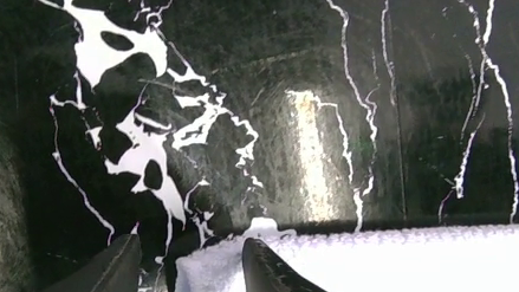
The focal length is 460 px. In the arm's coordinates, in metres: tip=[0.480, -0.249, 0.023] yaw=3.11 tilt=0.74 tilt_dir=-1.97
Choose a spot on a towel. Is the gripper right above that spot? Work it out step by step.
Towel: pixel (432, 281)
Going straight down, the gripper lands at: (181, 242)
Gap right in the picture ~ 0.102 m
Gap up in the picture ~ -0.022 m
Picture right, in the arm's axes = (cos(yaw), sin(yaw)) = (cos(3.11), sin(3.11)) = (-1.000, 0.032)
Picture up, in the arm's axes = (-sin(yaw), cos(yaw)) = (-0.032, -1.000)
Move = gap right * picture right + gap up * picture up = 0.102 * (-1.000, 0.032) + (-0.022) * (-0.032, -1.000) = (-0.101, 0.025) m
New position = tip + move = (0.480, -0.249) + (-0.101, 0.025) = (0.379, -0.224) m
Length of the move = sqrt((-0.101)**2 + 0.025**2) = 0.104 m
Lined up (within 0.02 m)? 0.104 >= 0.02, so no
